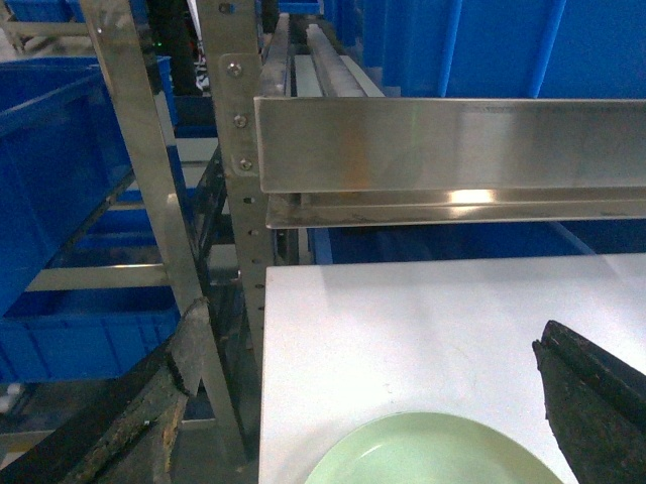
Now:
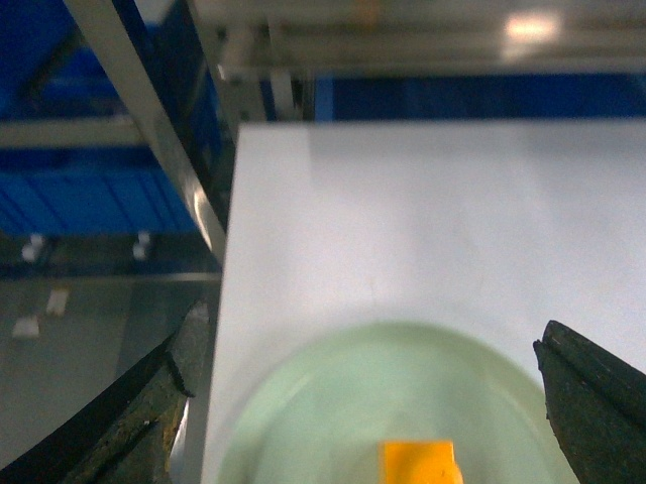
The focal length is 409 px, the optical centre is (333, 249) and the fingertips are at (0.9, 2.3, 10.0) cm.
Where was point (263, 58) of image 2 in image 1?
[298, 219]
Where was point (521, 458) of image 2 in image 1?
out of view
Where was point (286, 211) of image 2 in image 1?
[311, 332]
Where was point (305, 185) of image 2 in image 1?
[324, 311]
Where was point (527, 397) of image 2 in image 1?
[530, 473]
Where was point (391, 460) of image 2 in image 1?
out of view
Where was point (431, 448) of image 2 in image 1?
out of view
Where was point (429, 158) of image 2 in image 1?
[418, 287]
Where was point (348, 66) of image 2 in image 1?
[359, 223]
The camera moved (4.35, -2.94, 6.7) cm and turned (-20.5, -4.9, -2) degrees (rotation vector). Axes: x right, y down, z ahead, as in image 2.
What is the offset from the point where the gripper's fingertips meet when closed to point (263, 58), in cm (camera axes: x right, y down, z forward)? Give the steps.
In image 1: (298, 219)
Lens distortion: small
With the camera's turn undone = (298, 219) rotated by (20.5, 4.9, 2) degrees = (336, 61)
Shift in x = 336 − 263 = 73 px
Pixels from centre = 336 − 333 = 3 px
Depth = (focal length × move right − pixels from centre × move ahead) ÷ shift = (409 × 4.35 − 3 × 6.7) ÷ 73 = (1779.15 − 20.1) ÷ 73 = 1759.05 ÷ 73 = 24.1 cm
Right of the camera = (x − centre x) × depth ÷ focal length = (263 − 333) × 24.1 ÷ 409 = -4.1 cm
Down from the camera = (y − centre y) × depth ÷ focal length = (58 − 249) × 24.1 ÷ 409 = -11.3 cm
From the fingertips = (right, down, depth) − fingertips = (-4.1, -11.3, 24.1) − (0.9, 2.3, 10.0) = (-5.0, -13.6, 14.1) cm
Between the fingers? no
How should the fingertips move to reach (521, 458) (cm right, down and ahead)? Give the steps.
In image 1: out of view, so can't triangulate
Estimated depth ≈ 19.9 cm
Right of the camera ≈ 9.2 cm
Down from the camera ≈ 10.4 cm
From the fingertips = (right, down, depth) − fingertips = (9.2, 10.4, 19.9) − (0.9, 2.3, 10.0) = (8.3, 8.1, 9.9) cm
Between the fingers? no
